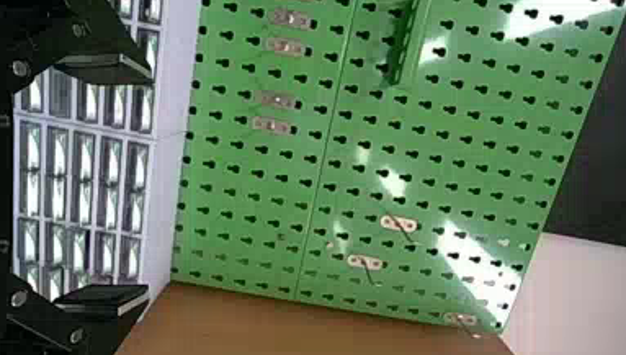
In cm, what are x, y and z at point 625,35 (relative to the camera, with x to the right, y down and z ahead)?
(73.0, -33.3, 83.4)

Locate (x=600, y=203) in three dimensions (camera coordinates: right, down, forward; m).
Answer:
(0.760, 0.069, 0.931)

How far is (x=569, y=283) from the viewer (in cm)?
100.9

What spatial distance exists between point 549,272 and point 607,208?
0.23 m

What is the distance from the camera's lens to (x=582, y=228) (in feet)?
3.10

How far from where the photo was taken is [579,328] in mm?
1044

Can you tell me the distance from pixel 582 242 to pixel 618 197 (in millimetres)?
150

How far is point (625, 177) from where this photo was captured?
0.92 metres

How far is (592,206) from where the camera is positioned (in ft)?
3.06

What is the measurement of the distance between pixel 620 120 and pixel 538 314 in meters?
0.58

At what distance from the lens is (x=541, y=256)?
98.8cm

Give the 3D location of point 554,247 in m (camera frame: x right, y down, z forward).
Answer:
(0.675, 0.197, 0.980)

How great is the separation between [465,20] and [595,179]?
60.3 centimetres

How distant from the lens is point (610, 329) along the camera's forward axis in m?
1.04

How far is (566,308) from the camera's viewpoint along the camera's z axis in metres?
1.03

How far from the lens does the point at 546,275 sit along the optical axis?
100.2 cm
